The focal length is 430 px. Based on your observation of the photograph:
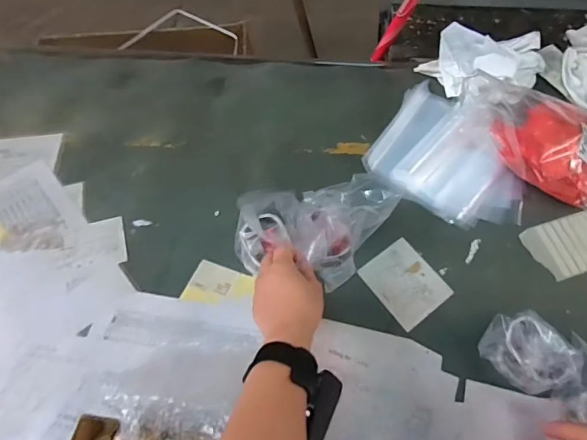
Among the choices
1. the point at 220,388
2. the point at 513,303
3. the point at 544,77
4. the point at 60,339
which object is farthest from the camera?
the point at 544,77

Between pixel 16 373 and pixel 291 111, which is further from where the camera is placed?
pixel 291 111

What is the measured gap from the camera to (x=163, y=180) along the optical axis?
2.306 feet

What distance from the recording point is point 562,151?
0.547 meters

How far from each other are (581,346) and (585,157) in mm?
272

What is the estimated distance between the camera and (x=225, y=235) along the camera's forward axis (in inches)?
25.41

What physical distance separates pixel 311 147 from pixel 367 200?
24.7 cm

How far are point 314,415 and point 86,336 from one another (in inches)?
12.85

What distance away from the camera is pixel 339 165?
2.230ft

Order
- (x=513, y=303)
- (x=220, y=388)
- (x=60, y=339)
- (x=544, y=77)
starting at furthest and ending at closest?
(x=544, y=77)
(x=60, y=339)
(x=513, y=303)
(x=220, y=388)

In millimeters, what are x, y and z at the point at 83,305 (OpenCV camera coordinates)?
(-260, 105, 621)

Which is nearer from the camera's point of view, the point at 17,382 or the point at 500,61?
the point at 17,382

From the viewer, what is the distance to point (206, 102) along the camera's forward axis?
0.747 meters

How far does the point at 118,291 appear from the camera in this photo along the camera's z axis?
62.3cm

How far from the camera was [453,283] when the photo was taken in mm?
568

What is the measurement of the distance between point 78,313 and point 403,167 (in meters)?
0.478

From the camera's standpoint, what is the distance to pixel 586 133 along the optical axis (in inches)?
22.77

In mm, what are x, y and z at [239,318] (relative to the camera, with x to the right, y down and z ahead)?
(-63, 123, 588)

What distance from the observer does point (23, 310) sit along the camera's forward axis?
0.626m

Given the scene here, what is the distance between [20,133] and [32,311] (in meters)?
0.314

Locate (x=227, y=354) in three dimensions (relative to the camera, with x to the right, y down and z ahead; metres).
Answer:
(-0.071, 0.154, 0.543)

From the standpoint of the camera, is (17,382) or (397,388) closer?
(397,388)

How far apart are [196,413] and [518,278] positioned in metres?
0.425
